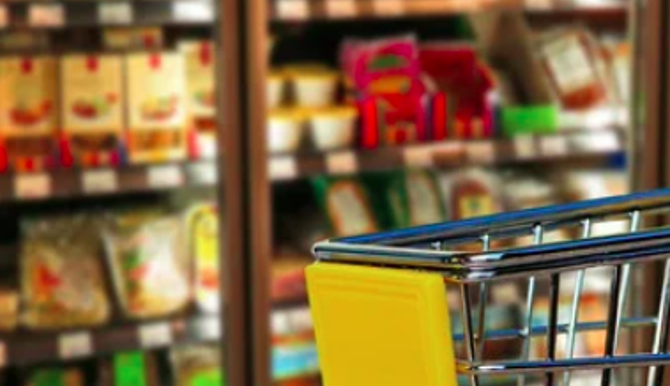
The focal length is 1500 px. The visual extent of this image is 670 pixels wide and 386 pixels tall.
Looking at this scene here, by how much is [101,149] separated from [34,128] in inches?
5.0

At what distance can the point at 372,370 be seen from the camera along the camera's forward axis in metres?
1.01

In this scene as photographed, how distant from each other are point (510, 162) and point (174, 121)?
0.86 meters

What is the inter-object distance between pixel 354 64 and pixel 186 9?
1.21 feet

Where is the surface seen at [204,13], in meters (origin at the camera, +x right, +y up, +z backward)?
(-0.23, 0.32, -2.73)

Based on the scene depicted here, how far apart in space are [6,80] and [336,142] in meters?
0.61

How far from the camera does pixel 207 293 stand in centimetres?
290

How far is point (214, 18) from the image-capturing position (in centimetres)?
266

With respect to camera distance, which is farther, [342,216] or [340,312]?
[342,216]

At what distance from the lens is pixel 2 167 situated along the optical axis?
108 inches

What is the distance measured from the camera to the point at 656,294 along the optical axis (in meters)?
2.91

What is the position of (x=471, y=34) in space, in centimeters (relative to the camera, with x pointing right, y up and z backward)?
(29, 34, -318)

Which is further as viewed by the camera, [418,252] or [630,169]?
[630,169]

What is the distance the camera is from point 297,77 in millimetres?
2937

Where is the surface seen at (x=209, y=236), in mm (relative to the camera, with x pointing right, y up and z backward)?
(-236, -82, -2905)

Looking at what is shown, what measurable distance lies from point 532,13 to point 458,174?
1.33 feet

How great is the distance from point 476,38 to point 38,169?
98cm

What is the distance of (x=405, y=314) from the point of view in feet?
3.20

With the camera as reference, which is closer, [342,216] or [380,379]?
[380,379]

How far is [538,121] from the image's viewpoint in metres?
3.07

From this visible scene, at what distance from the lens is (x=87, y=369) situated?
9.70 feet
